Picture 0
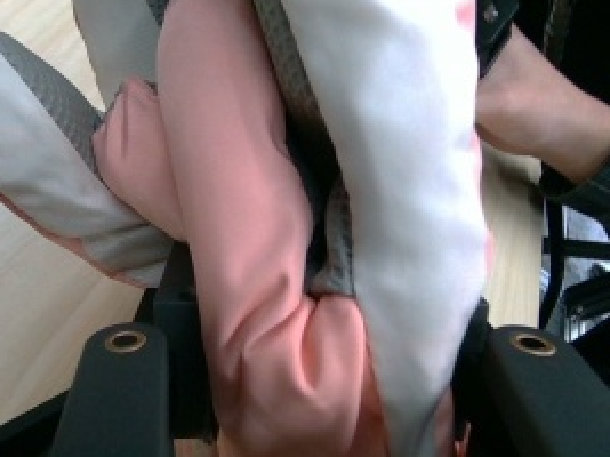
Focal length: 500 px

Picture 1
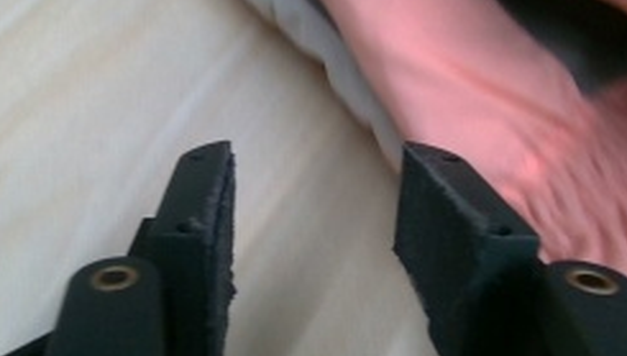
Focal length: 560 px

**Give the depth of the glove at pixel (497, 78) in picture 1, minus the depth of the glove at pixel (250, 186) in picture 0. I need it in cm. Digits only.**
7.7

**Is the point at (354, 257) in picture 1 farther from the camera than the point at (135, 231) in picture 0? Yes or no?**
yes

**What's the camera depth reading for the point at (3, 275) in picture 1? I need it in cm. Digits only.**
13.5

